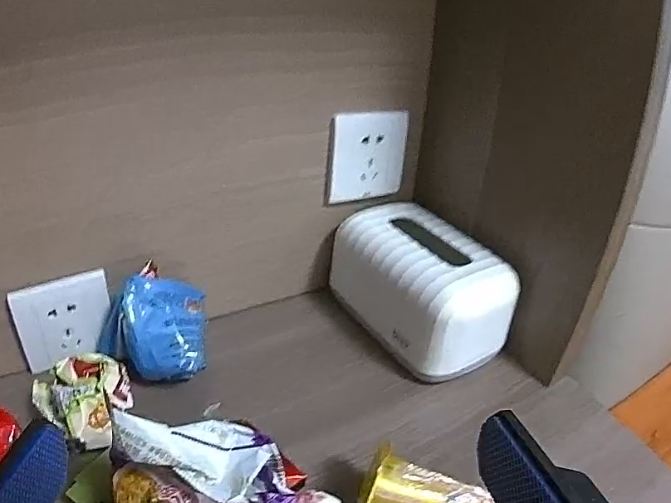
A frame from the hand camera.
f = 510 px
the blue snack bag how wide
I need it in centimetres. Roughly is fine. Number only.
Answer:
8
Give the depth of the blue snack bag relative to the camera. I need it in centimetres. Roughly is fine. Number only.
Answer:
38
